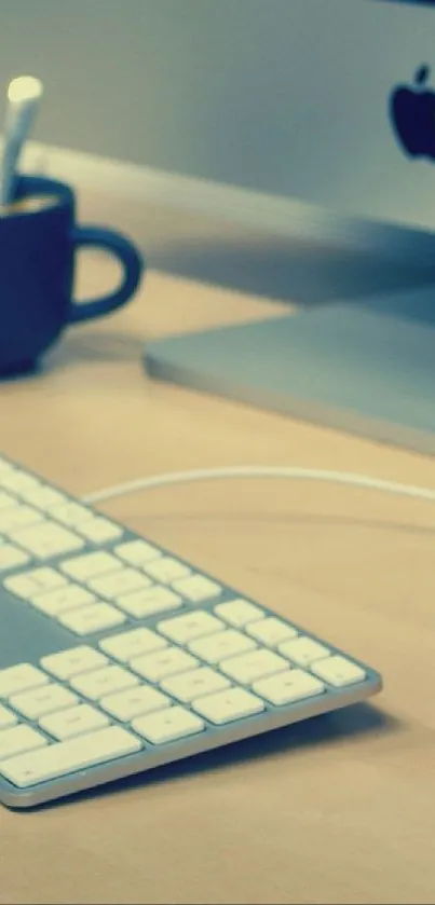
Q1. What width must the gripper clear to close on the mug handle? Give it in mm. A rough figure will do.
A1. 32

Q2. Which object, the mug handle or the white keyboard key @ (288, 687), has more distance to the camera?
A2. mug handle

